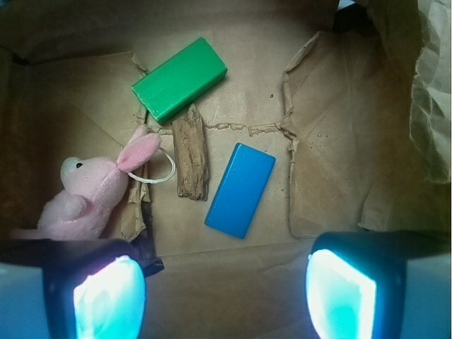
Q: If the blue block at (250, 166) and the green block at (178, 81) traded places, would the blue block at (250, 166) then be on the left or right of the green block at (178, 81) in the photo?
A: left
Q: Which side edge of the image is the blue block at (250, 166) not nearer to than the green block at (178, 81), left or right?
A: left
